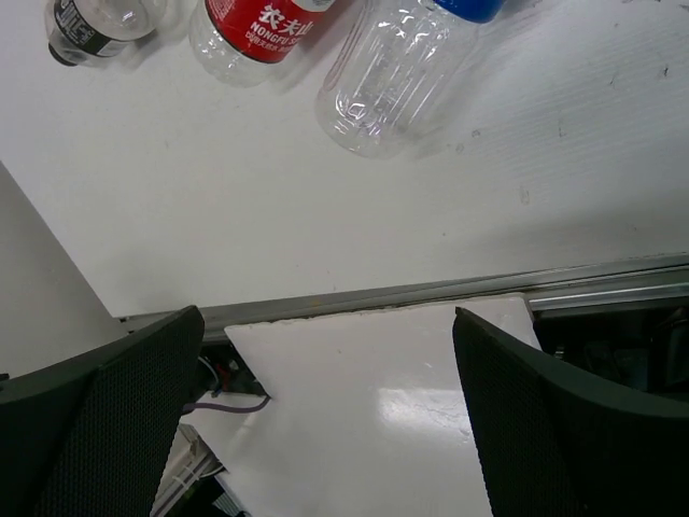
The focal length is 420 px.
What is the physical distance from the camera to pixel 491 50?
24.4 cm

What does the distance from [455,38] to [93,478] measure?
0.271 metres

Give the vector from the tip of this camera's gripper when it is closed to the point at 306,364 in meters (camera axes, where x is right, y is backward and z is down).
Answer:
(-0.042, -0.375, 0.107)

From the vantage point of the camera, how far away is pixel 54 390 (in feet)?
0.244

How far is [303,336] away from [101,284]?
1.596ft

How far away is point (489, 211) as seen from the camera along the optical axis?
29.8 centimetres

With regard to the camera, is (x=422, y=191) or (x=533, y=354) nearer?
(x=533, y=354)

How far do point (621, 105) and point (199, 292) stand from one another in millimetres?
518

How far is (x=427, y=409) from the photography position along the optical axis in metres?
0.445

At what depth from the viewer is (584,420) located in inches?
2.66

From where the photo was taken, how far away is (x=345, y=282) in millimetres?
417

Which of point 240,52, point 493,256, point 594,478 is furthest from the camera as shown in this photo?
point 493,256

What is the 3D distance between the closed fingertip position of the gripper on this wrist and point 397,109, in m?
0.186

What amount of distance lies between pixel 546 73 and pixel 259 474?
83.9 cm

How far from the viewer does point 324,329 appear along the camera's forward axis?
0.468 m

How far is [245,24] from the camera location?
25.1cm

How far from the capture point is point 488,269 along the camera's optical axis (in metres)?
0.323

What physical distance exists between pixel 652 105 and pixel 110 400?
0.894 ft

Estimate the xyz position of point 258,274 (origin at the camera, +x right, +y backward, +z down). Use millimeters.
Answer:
(-99, -486, 10)

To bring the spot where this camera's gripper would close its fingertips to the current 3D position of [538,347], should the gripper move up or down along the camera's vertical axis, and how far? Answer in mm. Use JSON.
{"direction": "down", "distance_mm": 48}

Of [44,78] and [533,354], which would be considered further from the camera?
[44,78]

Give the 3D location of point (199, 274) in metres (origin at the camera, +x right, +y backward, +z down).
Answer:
(-0.192, -0.558, 0.012)

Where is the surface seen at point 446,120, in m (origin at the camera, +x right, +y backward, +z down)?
(0.068, -0.280, -0.097)

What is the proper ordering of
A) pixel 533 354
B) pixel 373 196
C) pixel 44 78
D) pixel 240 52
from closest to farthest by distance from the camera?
1. pixel 533 354
2. pixel 240 52
3. pixel 373 196
4. pixel 44 78

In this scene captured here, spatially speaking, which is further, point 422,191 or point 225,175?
point 225,175

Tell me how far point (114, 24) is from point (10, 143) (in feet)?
1.547

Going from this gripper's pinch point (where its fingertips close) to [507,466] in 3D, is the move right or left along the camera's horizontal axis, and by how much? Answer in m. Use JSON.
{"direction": "right", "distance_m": 0.045}
